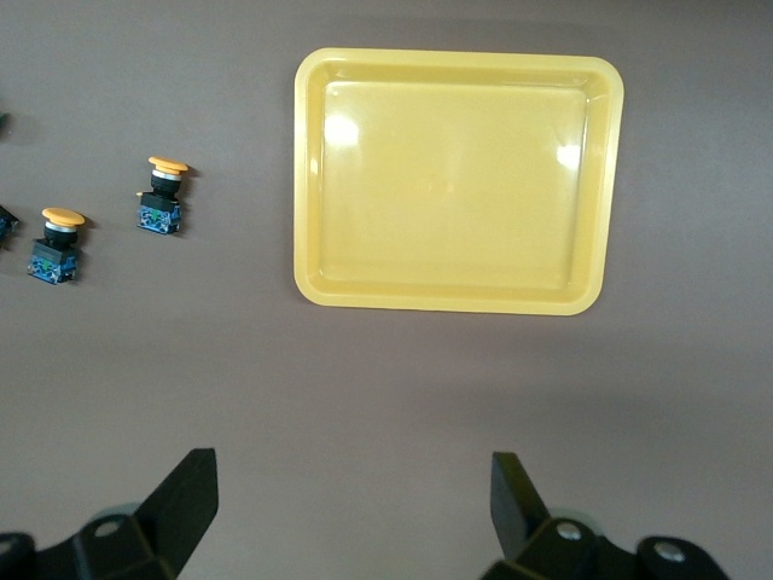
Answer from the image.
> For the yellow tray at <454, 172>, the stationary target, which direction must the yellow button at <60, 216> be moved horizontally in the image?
Right.
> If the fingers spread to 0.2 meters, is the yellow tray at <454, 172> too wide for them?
Yes.
